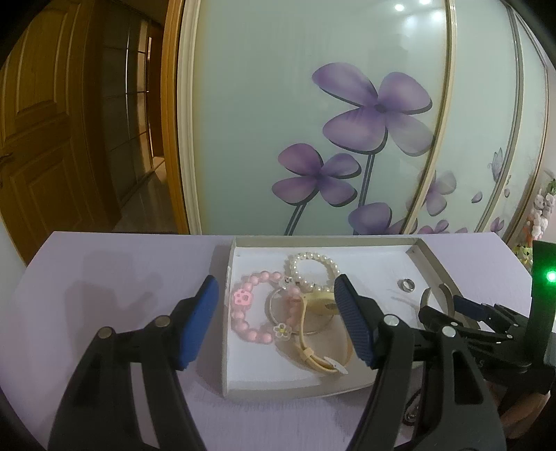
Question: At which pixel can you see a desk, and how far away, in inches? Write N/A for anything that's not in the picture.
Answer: (115, 263), 9.1 inches

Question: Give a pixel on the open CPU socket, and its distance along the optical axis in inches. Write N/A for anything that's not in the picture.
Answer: N/A

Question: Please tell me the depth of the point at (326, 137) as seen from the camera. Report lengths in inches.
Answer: Roughly 21.9 inches

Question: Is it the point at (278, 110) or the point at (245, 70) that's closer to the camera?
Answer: The point at (245, 70)

